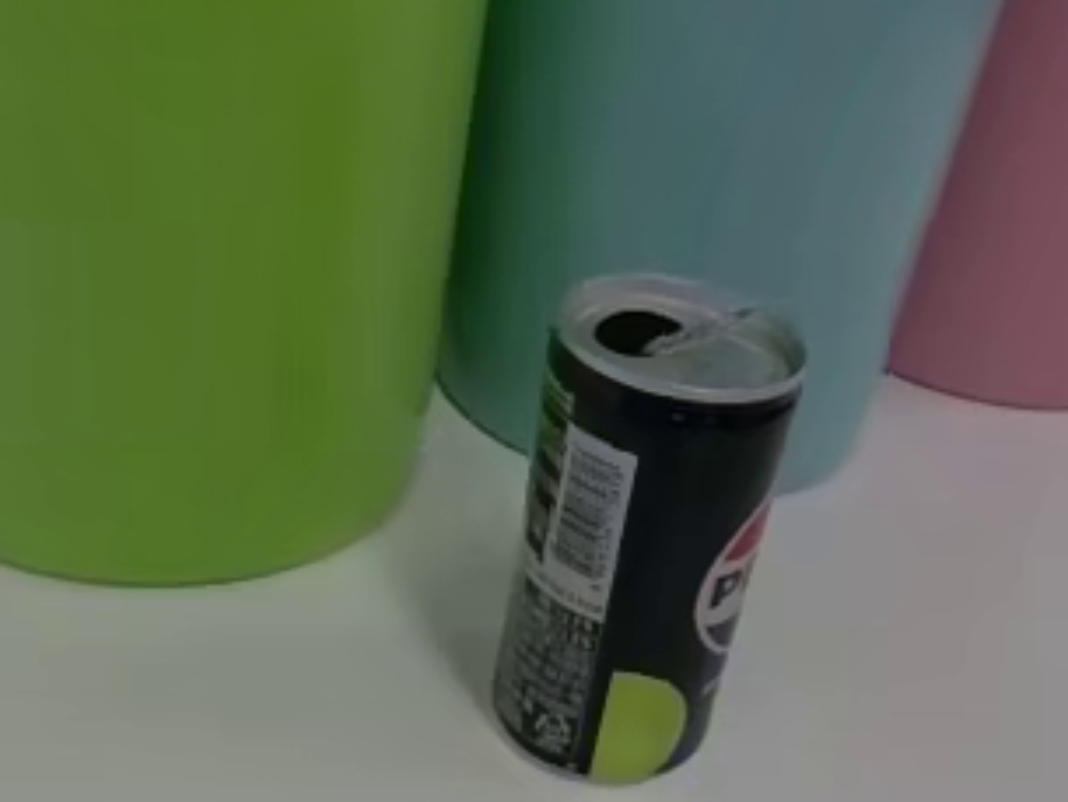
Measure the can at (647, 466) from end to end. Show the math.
Physical size ≈ 11.1 cm
Edge pixels: (567, 772), (696, 284)
Size in pixels = sqrt((696 - 567)^2 + (772 - 284)^2) = 505 px
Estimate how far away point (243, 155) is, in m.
0.29
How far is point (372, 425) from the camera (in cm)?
35.8
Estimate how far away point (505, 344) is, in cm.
41.8
